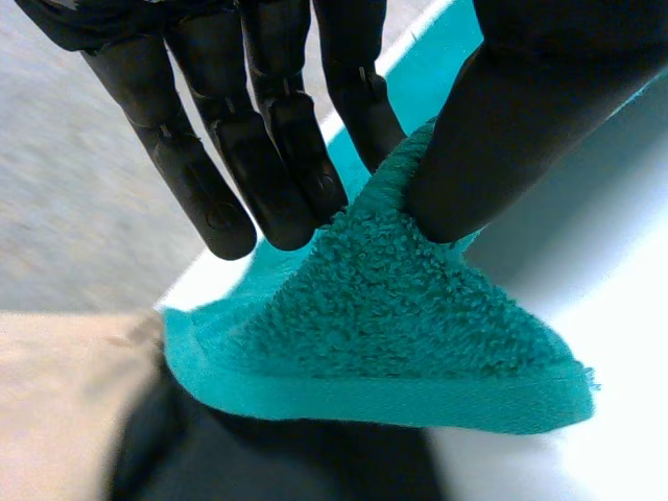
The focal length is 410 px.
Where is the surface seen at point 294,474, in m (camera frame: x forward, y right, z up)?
(0.157, -0.015, -0.085)

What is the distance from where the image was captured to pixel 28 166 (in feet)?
1.46

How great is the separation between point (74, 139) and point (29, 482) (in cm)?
42.3

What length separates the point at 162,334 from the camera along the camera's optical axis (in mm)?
277

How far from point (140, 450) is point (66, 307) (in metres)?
0.39

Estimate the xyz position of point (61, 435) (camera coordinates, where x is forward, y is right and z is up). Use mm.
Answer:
(169, -114, -76)

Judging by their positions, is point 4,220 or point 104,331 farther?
point 4,220

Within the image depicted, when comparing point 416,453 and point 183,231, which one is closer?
point 416,453

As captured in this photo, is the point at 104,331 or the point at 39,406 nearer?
the point at 39,406

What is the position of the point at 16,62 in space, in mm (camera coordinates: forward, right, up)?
(428, -335, 202)

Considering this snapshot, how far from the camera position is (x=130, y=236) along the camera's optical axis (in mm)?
511

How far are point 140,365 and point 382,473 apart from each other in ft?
0.49

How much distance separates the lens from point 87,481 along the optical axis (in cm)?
15.5

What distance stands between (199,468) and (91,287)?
40.7cm

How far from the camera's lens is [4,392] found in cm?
20.0

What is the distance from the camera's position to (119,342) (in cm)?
25.1

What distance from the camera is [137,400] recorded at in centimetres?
19.5

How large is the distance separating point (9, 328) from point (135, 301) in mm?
240

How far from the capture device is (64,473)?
0.512 feet

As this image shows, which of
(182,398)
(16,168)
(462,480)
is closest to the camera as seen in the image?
(462,480)

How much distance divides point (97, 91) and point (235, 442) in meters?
0.46

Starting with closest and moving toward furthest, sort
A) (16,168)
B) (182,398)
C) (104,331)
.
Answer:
(182,398), (104,331), (16,168)

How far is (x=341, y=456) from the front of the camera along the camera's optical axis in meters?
0.17
